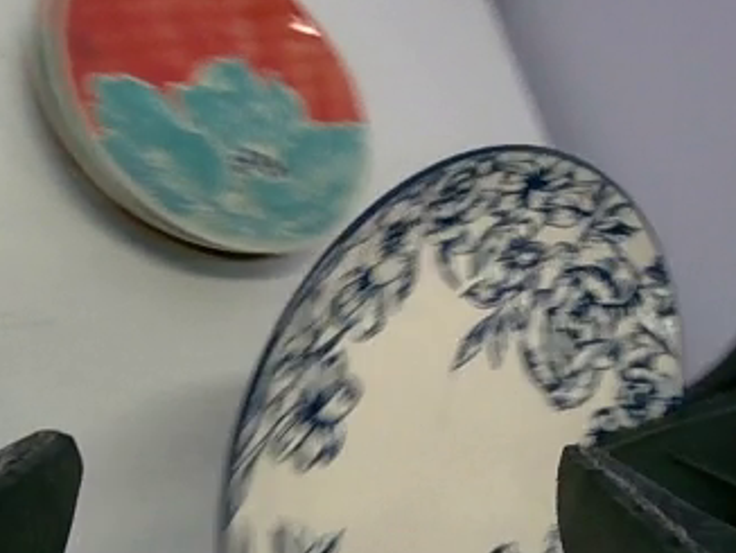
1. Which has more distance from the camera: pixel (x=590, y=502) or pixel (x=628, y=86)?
Pixel (x=628, y=86).
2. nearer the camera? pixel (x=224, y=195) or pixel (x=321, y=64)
Pixel (x=224, y=195).
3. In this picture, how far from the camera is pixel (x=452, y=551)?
Roughly 299 mm.
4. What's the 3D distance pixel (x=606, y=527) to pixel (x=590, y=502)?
Roughly 8 mm.
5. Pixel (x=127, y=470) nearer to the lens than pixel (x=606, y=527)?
No.
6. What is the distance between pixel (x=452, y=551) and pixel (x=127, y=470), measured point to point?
Roughly 225 mm.
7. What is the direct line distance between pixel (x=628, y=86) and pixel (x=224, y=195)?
Roughly 489 mm.
